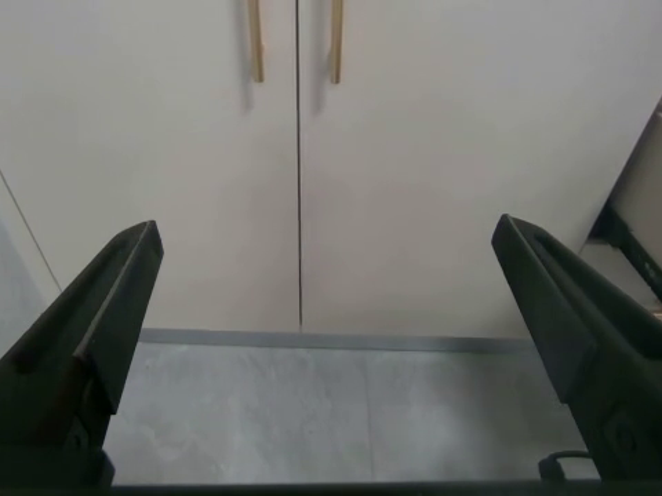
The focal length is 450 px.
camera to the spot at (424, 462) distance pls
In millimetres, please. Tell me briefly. The depth is 715 millimetres.
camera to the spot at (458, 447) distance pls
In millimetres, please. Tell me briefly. The depth is 739 millimetres.
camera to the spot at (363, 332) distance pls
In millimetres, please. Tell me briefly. The depth is 780 millimetres.
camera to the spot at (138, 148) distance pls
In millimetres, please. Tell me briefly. The depth is 546 millimetres.
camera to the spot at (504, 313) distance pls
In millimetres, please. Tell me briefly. The depth is 750 millimetres.
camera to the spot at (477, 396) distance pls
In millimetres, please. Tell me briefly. The depth is 814 millimetres.
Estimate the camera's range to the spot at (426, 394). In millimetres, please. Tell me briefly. The depth is 812 millimetres.
